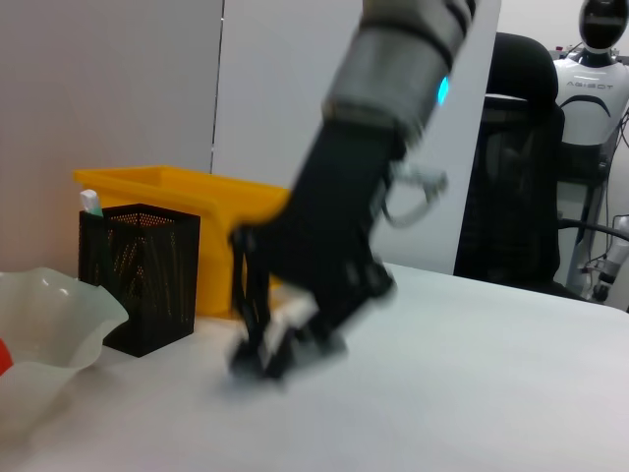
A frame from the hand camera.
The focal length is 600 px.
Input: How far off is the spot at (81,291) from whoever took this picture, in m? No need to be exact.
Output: 0.48 meters
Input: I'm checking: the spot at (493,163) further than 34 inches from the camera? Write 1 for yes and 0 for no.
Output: 1
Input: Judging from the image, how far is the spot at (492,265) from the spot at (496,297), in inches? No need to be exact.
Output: 51 inches
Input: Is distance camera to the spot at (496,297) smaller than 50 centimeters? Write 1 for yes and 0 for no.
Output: 0
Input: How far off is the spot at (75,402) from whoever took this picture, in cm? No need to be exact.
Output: 41 centimeters
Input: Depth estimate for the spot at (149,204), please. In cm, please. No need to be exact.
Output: 59 centimeters
